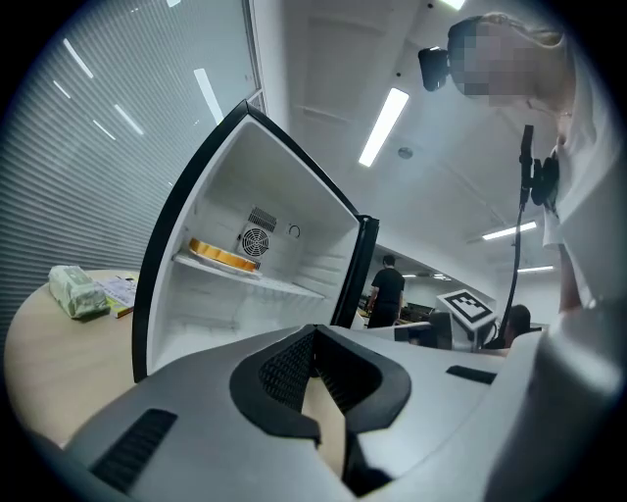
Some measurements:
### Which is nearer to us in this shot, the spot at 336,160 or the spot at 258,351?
The spot at 258,351.

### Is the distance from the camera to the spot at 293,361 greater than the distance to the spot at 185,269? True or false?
False.

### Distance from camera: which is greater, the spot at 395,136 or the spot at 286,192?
The spot at 395,136.

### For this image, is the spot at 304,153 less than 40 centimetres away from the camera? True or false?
True.

